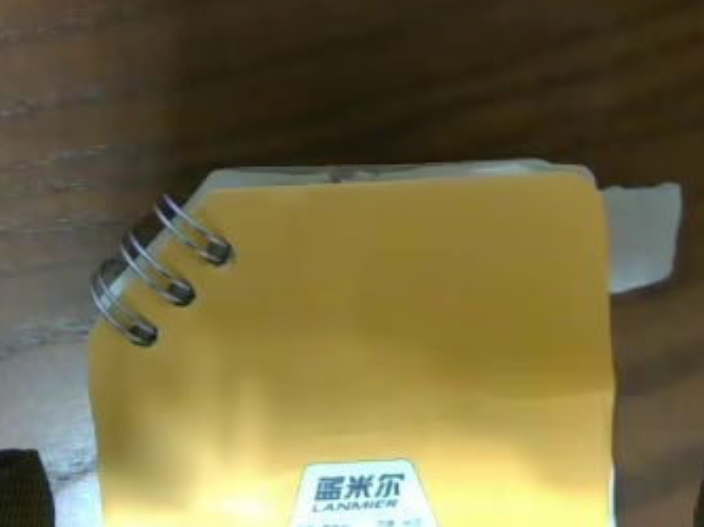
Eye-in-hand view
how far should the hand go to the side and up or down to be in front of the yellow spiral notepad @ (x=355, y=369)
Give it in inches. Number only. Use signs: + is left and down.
[+0.1, -0.6]
